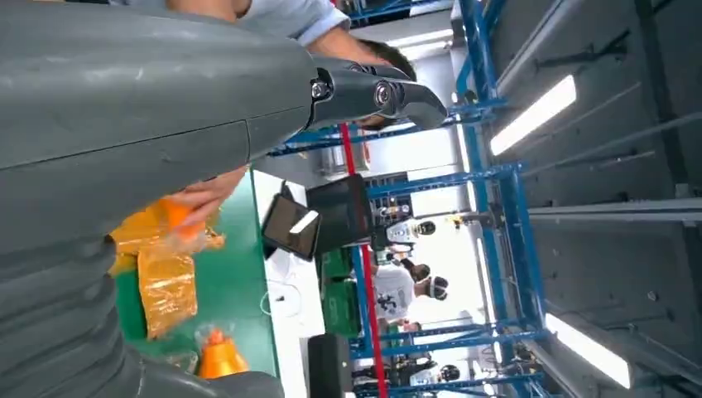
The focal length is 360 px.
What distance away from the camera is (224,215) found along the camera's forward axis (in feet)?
2.390

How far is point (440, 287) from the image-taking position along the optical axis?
2585 millimetres

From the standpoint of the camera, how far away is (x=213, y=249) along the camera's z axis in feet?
2.187
